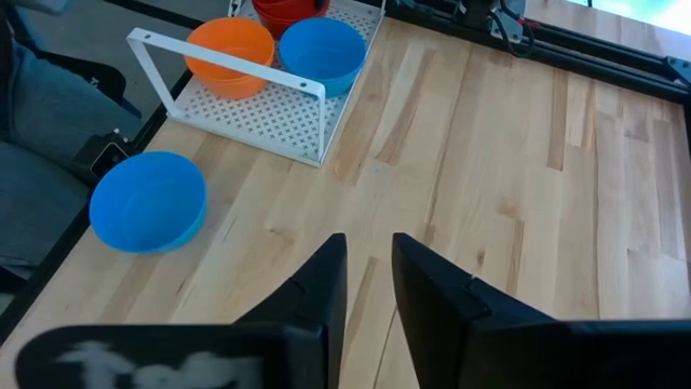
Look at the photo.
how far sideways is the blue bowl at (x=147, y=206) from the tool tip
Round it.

0.24m to the left

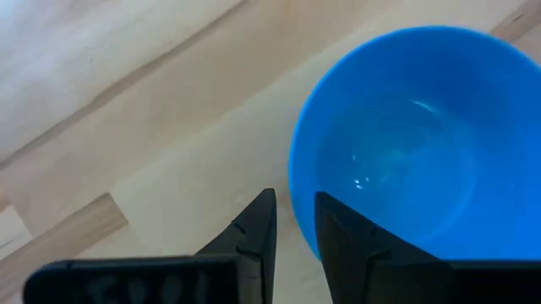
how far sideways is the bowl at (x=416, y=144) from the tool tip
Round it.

0.07m to the right

